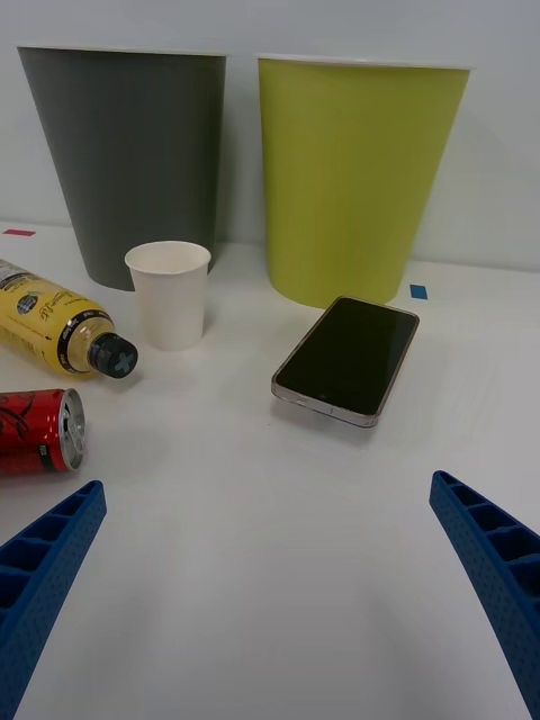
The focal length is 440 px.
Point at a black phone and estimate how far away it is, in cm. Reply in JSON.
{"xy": [348, 358], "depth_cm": 34.2}
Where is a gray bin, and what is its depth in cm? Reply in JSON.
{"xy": [128, 158], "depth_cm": 41.3}
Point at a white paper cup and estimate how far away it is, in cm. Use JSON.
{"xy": [169, 293], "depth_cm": 36.3}
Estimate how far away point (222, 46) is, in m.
0.498
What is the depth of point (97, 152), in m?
0.409
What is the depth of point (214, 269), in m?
0.566
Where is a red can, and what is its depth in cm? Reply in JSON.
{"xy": [36, 430], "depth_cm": 25.4}
